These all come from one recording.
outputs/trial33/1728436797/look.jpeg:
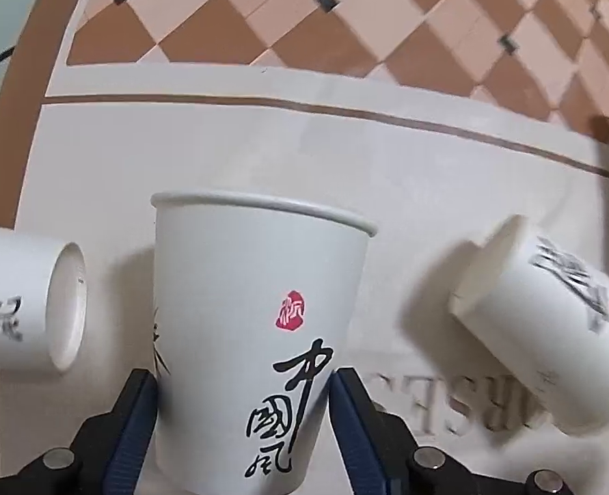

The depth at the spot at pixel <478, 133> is 21.0 cm.
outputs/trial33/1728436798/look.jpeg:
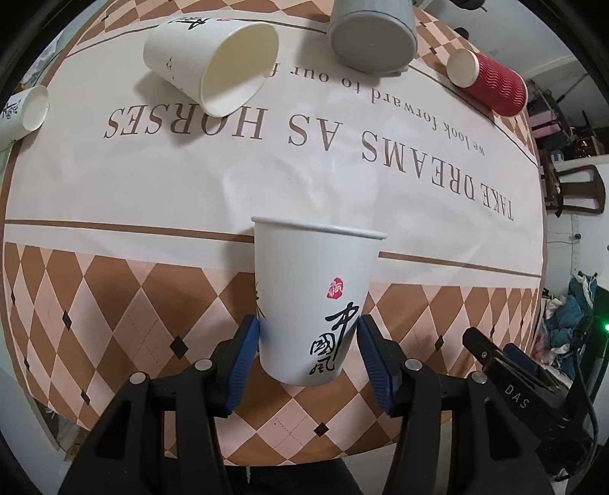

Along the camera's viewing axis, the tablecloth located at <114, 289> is 12.8 cm out.
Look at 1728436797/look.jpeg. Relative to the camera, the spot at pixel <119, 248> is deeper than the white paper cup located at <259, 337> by 7.6 cm.
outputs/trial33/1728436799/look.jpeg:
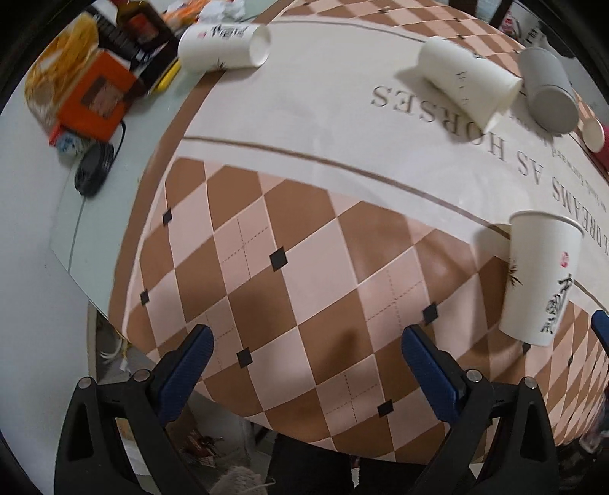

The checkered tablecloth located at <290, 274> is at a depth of 16.7 cm.
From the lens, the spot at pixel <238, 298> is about 17.1 cm away.
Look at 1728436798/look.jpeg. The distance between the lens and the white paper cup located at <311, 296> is 9.8 cm.
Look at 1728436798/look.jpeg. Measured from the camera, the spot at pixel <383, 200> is 17.5 cm away.
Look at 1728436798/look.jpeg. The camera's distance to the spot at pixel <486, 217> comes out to 21.2 cm.
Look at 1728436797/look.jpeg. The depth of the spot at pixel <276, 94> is 19.8 cm.
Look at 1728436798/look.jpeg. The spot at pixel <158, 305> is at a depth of 13.8 cm.
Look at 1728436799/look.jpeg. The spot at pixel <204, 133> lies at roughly 19.1 cm from the camera.
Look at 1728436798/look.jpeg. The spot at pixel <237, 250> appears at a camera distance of 15.1 cm.
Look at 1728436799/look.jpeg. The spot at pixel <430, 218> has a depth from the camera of 15.5 cm.
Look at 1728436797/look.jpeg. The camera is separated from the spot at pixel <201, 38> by 19.9 cm.
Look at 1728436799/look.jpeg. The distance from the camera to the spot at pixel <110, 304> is 19.6 cm.
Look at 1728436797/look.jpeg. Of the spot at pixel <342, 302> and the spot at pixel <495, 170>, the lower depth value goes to the spot at pixel <342, 302>.
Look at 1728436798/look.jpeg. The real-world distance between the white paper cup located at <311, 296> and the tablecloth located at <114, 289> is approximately 14.8 cm.
